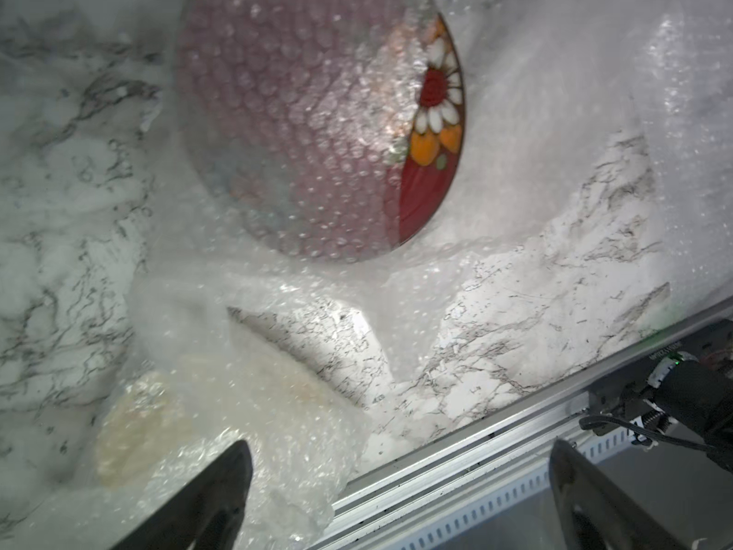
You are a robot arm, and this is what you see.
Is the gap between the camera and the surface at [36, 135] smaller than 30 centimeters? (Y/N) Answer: Y
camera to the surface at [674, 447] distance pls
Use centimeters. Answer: about 38.2 centimeters
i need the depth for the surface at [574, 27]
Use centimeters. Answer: about 20.5 centimeters
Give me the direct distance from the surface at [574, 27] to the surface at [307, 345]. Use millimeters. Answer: about 284 millimeters
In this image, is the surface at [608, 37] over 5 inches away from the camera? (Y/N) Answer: Y
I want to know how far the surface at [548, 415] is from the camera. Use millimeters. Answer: about 318 millimeters
